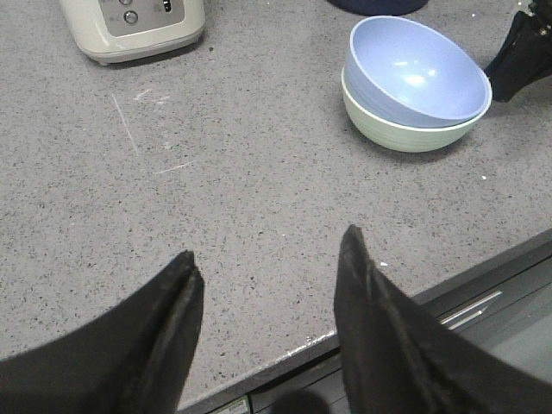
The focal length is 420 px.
What distance is the spot at (446, 104) from the camera at? Answer in inches. Roughly is fine.
~16 inches

What distance is the spot at (252, 161) from the camera at? Answer in inches. Roughly is fine.
~16 inches

What distance is the spot at (37, 16) from the camera at? Answer in inches. Roughly is fine.
~22 inches

What distance is the spot at (330, 284) from the camera at? Answer in inches. Roughly is fine.
~13 inches

What distance is the spot at (130, 220) from the camera at? Answer in inches. Roughly is fine.
~14 inches

What distance is the spot at (391, 137) from the camera at? Answer in inches. Roughly is fine.
~14 inches

Please give distance of the spot at (130, 220) from the spot at (252, 161). Answer in inches. Roughly is fine.
~5 inches

